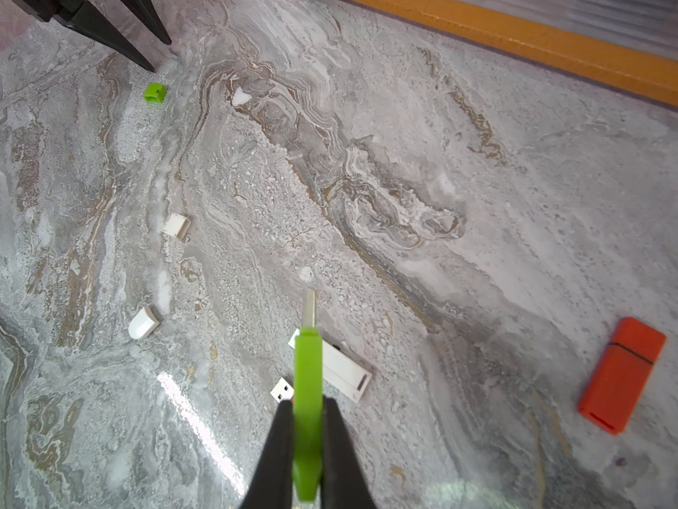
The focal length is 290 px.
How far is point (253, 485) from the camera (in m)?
0.062
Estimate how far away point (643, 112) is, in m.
0.192
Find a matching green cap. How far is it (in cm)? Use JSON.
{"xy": [154, 93], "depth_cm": 29.9}
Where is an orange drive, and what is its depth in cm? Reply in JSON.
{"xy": [621, 373], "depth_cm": 14.6}
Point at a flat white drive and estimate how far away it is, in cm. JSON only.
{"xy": [341, 369], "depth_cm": 17.6}
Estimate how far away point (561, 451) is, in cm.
14.8
